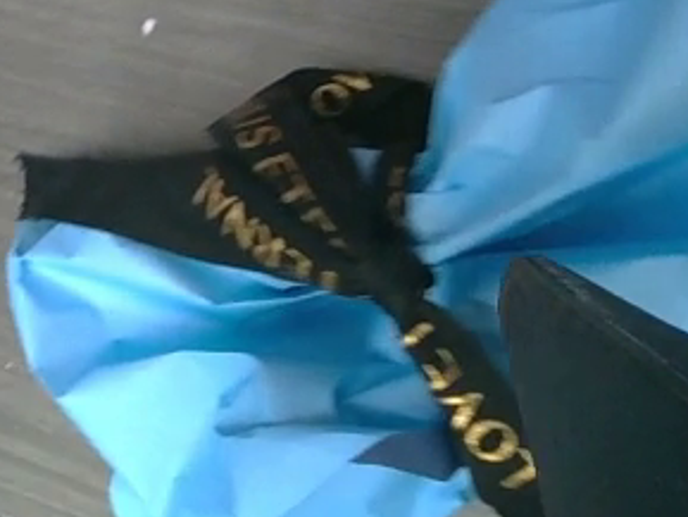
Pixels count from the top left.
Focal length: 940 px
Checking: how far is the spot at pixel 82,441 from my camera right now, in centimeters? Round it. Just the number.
33
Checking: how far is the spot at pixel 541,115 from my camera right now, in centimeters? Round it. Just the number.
19
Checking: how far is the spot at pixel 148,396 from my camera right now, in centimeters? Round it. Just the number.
26
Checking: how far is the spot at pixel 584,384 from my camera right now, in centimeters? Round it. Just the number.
12
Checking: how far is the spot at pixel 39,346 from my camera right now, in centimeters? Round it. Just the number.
27
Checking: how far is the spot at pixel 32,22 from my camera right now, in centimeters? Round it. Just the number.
31
